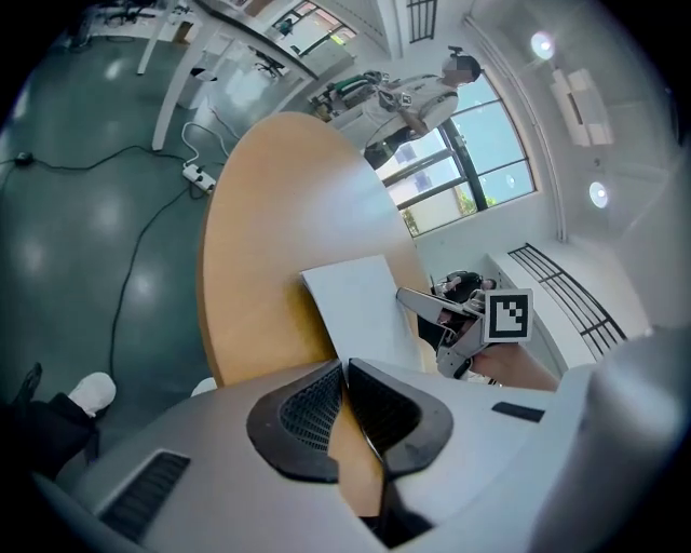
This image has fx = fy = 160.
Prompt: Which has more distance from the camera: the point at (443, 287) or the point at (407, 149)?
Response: the point at (407, 149)

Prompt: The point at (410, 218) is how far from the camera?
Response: about 4.01 m

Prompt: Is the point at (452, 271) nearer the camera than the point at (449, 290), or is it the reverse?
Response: the point at (449, 290)

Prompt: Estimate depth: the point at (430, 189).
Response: about 3.48 m

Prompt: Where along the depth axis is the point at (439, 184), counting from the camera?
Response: about 3.34 m

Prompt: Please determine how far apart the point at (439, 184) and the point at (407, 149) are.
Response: about 1.17 m

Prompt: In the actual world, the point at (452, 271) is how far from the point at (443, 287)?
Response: about 2.39 m

